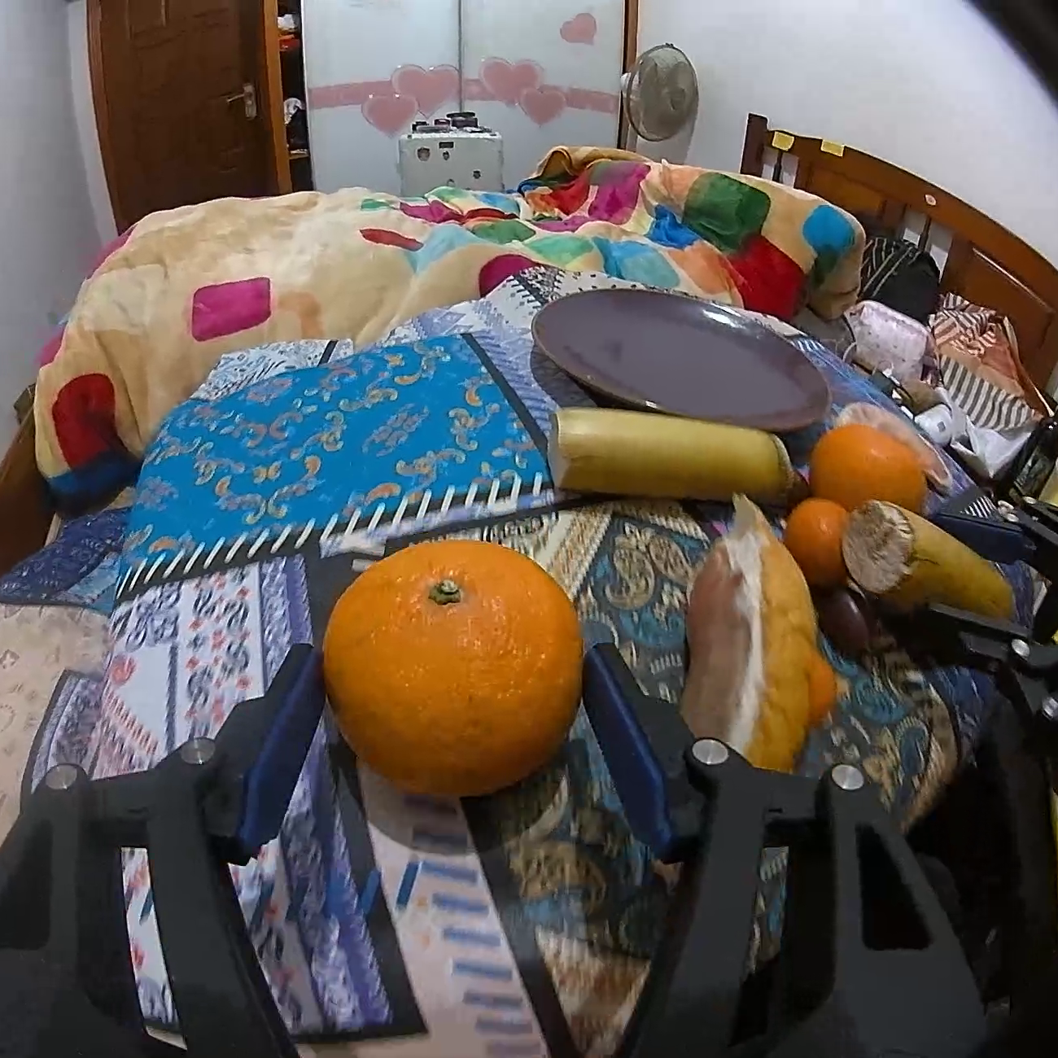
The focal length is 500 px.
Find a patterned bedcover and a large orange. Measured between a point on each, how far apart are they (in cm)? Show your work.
Patterned bedcover: pixel (501, 924), depth ≈ 9.6 cm
Large orange: pixel (452, 648), depth ≈ 9.9 cm
Offset in the image plane ≈ 7.7 cm
Depth offset = 9.9 - 9.6 = 0.3 cm
Straight-line distance = √(offset in the image plane² + depth offset²) = √(7.7² + 0.3²) = 7.7 cm
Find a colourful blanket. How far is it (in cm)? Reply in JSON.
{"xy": [198, 284], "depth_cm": 47.2}
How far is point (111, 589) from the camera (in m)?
0.342
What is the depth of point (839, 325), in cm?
64.9
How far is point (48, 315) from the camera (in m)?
1.303
